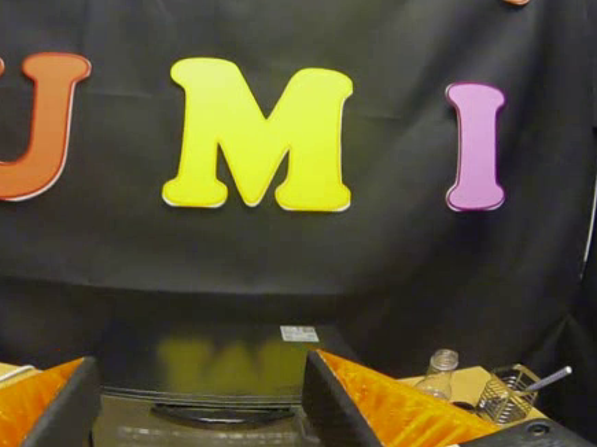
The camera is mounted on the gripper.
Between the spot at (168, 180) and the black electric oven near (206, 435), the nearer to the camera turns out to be the black electric oven near (206, 435).
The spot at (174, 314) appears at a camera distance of seventy-seven centimetres.
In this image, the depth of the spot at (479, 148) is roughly ninety-one centimetres.
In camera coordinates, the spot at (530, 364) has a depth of one hundred eleven centimetres.
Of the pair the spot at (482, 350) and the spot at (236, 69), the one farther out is the spot at (482, 350).
